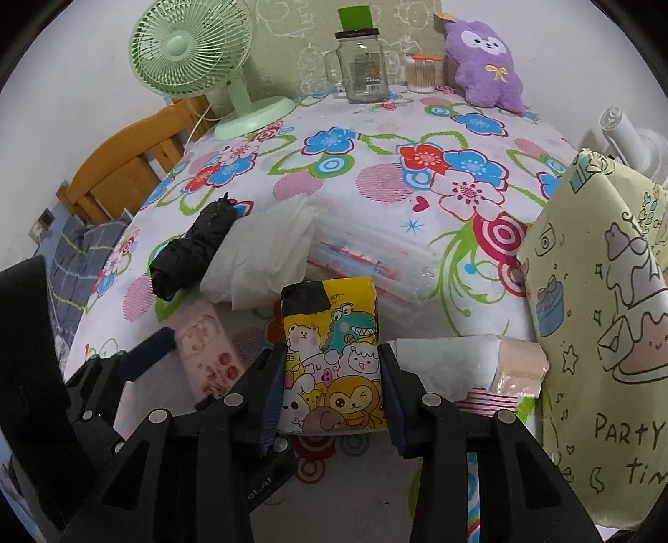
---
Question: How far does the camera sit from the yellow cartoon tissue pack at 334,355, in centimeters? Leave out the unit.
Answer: 10.4

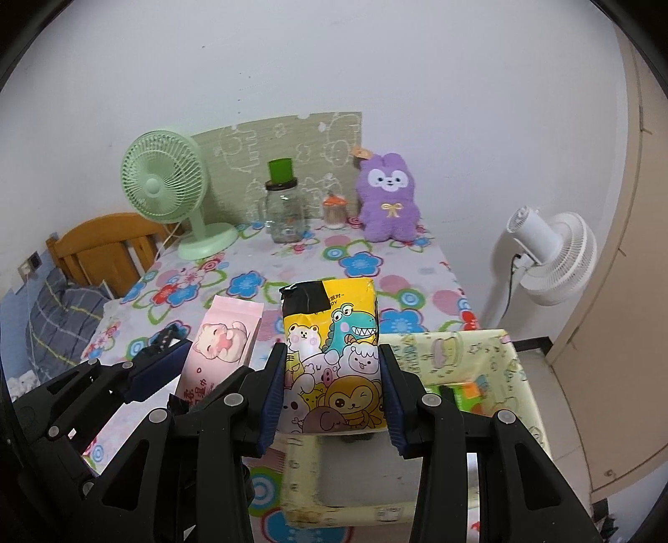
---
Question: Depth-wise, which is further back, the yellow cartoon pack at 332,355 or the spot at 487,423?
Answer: yellow cartoon pack at 332,355

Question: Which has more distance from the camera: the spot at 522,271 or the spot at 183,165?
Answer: spot at 522,271

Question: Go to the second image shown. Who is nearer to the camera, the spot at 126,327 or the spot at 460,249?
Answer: spot at 126,327

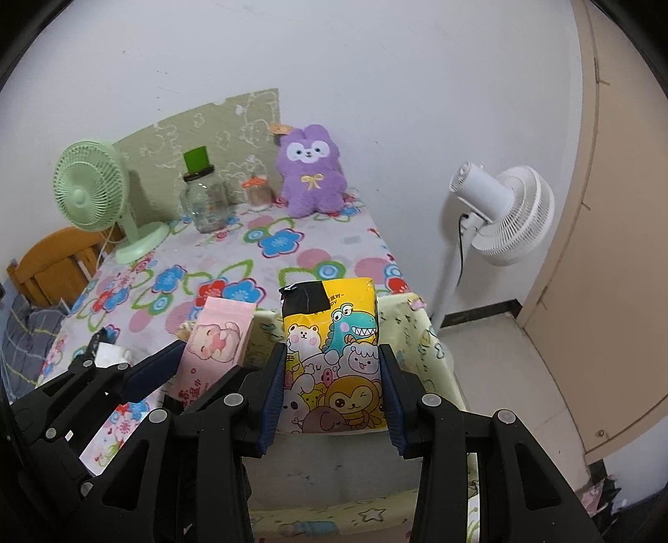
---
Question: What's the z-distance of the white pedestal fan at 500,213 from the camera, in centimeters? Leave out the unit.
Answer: 50.8

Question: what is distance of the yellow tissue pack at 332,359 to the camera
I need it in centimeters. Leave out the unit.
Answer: 10.3

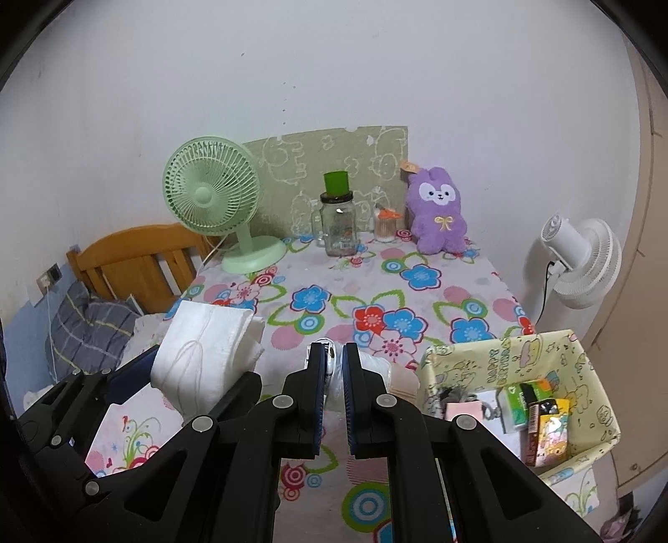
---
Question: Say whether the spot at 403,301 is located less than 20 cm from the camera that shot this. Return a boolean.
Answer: False

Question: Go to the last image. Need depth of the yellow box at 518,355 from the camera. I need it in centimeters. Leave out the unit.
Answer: 21.2

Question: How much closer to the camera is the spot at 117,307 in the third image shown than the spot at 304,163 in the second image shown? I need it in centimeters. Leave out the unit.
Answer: 23.8

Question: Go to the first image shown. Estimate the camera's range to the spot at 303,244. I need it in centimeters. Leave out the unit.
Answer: 13.4

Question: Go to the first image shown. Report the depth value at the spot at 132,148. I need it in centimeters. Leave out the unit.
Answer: 50.6

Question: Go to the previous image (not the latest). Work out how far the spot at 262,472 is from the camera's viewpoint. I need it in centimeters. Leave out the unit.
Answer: 17.1

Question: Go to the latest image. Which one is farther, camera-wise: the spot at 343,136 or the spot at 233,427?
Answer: spot at 343,136

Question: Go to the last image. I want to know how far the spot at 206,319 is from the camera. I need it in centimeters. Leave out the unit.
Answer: 12.9

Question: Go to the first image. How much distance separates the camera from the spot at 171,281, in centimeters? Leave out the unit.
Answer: 16.1

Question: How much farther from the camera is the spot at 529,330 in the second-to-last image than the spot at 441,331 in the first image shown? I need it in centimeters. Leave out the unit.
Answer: 86.7

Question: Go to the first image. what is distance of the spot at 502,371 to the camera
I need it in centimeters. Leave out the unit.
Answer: 10.2

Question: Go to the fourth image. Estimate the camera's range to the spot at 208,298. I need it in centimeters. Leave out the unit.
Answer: 50.6

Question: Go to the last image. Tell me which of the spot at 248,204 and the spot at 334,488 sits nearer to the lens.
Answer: spot at 334,488

